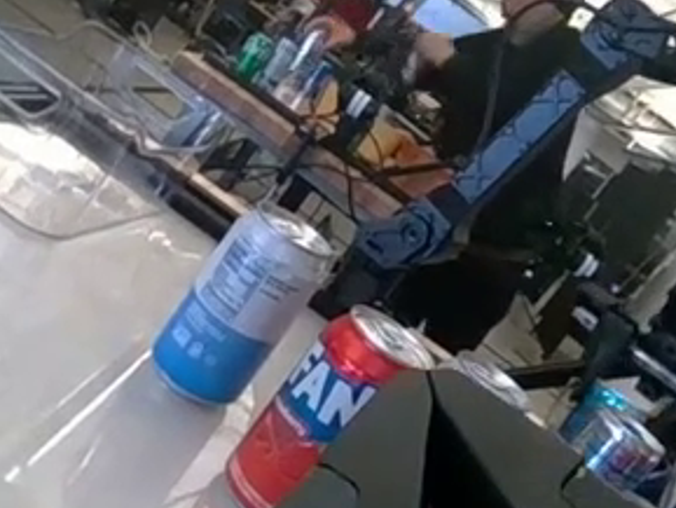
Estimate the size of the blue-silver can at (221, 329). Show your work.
True span ≈ 12.6 cm
Endpoints: (178, 390), (300, 221)
Span in the image = √((300 - 178)² + (390 - 221)²) = 208 px
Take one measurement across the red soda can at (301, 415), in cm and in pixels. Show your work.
True span ≈ 12.6 cm
Endpoints: (227, 482), (401, 326)
Span in the image = √((401 - 227)² + (482 - 326)²) = 234 px
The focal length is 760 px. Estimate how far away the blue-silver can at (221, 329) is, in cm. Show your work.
Depth = focal length × true span / span in the image = 760 × 12.6 / 208 = 46.0 cm
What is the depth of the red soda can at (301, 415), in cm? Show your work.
Depth = focal length × true span / span in the image = 760 × 12.6 / 234 = 40.9 cm
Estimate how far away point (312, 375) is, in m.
0.393
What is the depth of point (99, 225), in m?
0.574
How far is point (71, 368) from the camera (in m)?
0.405
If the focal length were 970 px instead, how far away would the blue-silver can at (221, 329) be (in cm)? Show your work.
Depth = focal length × true span / span in the image = 970 × 12.6 / 208 = 58.8 cm
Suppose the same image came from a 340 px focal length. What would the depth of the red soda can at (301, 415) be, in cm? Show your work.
Depth = focal length × true span / span in the image = 340 × 12.6 / 234 = 18.3 cm
